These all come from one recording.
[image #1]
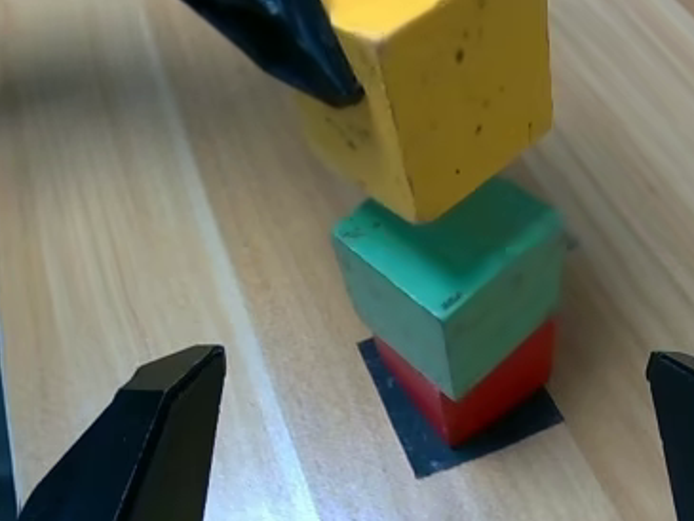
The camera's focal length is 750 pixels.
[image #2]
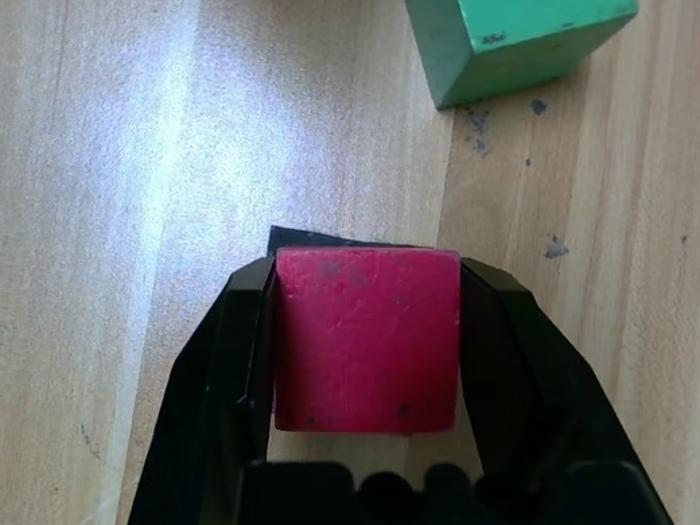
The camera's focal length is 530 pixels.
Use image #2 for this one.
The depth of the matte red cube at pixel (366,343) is twelve centimetres.
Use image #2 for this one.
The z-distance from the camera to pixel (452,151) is fifteen centimetres.
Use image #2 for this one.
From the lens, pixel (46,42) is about fifteen centimetres away.
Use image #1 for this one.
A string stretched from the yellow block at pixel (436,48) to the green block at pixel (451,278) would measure five centimetres.
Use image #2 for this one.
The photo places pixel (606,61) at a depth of sixteen centimetres.
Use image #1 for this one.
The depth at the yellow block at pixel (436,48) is fourteen centimetres.
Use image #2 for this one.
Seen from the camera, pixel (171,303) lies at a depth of fifteen centimetres.
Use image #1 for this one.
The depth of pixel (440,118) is fourteen centimetres.
